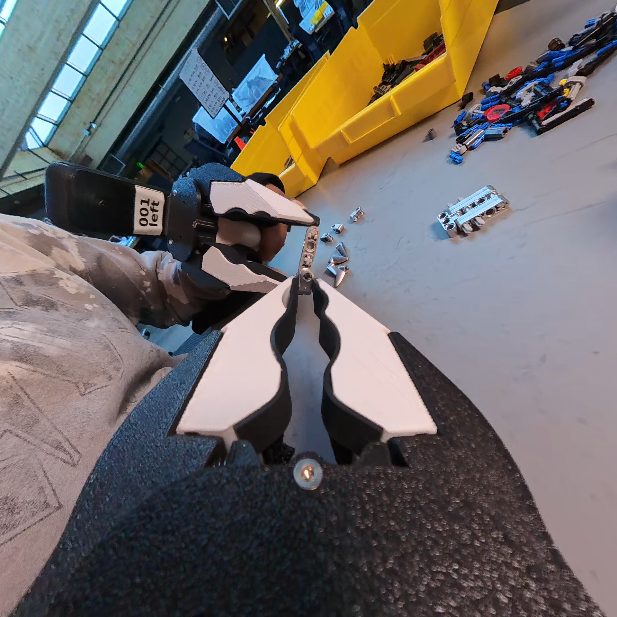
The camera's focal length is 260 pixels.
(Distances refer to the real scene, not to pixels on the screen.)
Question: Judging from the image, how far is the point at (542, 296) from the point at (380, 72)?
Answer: Around 56.7 cm, point to point.

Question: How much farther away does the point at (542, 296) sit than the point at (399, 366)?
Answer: Roughly 5.1 cm.

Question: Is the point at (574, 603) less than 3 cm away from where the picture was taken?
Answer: No

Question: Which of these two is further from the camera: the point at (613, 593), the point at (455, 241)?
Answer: The point at (455, 241) is the more distant one.

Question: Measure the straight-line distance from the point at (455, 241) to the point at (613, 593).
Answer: Approximately 17.4 cm.

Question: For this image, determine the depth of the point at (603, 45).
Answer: The point at (603, 45) sits about 18.9 cm away.

